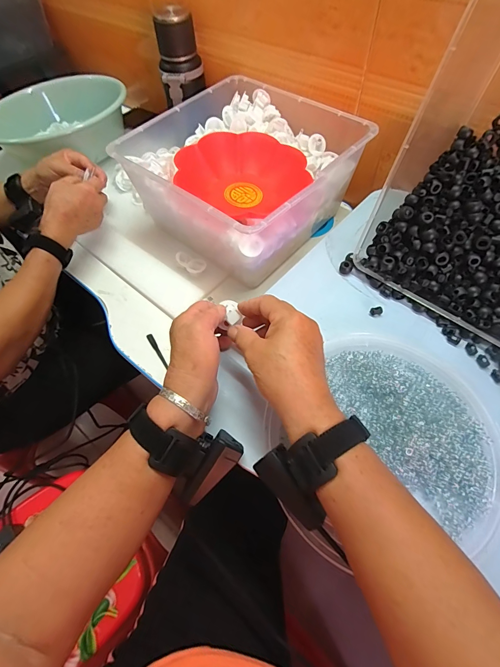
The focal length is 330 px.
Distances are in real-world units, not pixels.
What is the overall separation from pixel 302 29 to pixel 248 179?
0.22 metres

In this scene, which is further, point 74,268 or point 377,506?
point 74,268

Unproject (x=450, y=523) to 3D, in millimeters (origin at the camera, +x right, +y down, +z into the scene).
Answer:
(184, 175, 304)

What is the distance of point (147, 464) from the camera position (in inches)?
10.81

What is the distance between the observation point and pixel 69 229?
508 millimetres

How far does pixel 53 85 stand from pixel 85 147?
0.628 feet

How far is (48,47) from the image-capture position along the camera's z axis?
2.824 feet

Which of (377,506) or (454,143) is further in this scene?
(454,143)

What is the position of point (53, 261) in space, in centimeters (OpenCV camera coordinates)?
(-28.9, -10.6, 48.6)

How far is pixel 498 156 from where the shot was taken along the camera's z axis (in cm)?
40.5

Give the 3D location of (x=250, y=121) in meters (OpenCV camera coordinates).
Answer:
(0.001, -0.373, 0.581)

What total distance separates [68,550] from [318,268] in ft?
1.33

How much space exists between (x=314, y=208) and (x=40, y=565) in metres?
0.53

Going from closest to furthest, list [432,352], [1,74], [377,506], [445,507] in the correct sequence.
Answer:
[377,506]
[445,507]
[432,352]
[1,74]

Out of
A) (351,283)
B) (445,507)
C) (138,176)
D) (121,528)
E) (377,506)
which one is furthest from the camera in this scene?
(138,176)

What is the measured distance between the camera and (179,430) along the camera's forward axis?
287 millimetres

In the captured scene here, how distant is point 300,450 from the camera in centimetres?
25.4

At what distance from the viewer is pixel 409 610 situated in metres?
0.19

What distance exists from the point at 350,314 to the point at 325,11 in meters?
0.42

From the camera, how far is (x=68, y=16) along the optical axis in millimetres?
818

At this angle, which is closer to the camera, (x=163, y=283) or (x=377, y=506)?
(x=377, y=506)

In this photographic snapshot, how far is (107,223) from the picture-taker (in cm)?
62.6
